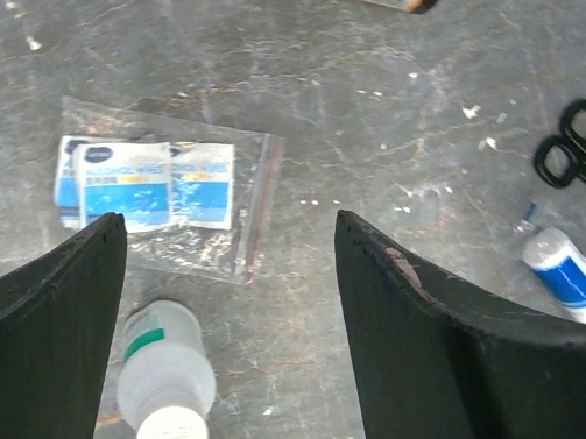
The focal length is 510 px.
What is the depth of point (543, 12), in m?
0.33
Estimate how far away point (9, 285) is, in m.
0.09
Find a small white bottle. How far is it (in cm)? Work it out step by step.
Pixel: (166, 375)
Opposite edges: (120, 369), (212, 369)
Apparent size = 212 - 120 = 92 px
Actual size: about 4.2 cm
Distance = focal length * actual size / apparent size = 510 * 4.2 / 92 = 23.3 cm
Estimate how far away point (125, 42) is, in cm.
28.4
